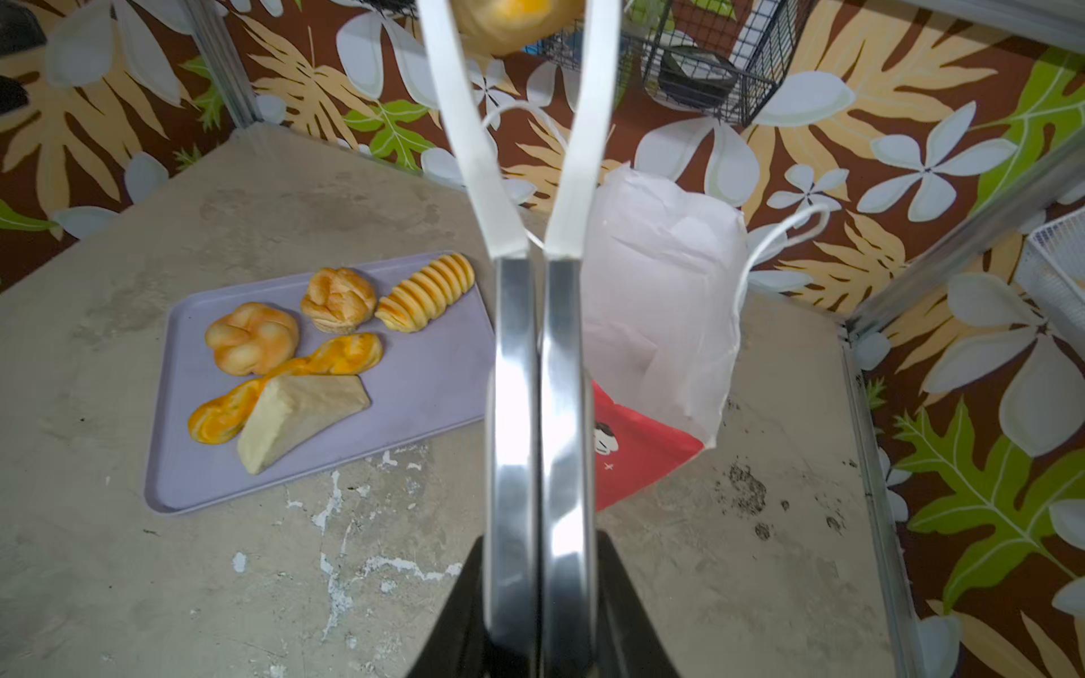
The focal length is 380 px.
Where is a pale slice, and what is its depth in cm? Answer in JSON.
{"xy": [303, 403], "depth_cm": 38.6}
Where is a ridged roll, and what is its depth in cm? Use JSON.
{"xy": [435, 288], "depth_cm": 51.5}
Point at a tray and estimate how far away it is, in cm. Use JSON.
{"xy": [431, 375], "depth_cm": 48.8}
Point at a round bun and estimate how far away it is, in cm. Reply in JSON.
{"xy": [250, 340], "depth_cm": 44.1}
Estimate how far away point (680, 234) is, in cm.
35.7
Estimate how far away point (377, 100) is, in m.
0.655
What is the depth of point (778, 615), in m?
0.401
